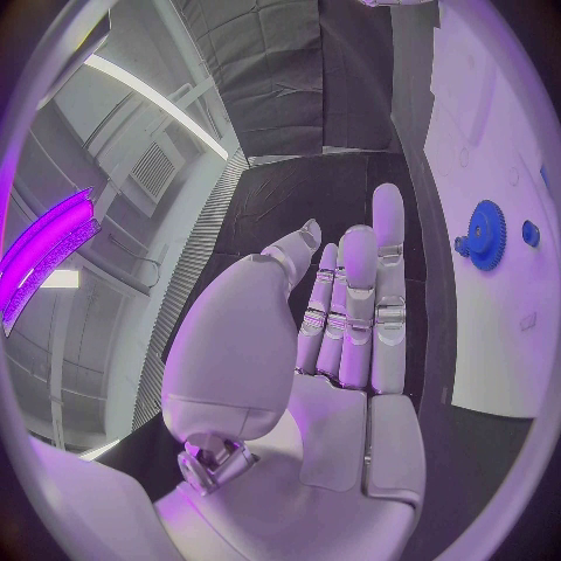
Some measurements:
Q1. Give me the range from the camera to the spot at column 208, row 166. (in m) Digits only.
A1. 1.92

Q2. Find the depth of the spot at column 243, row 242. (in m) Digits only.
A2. 1.14

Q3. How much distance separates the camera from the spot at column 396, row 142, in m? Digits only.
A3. 0.73

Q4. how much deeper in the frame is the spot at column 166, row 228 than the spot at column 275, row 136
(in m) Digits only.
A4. 0.59

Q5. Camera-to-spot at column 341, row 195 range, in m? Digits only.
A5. 0.89

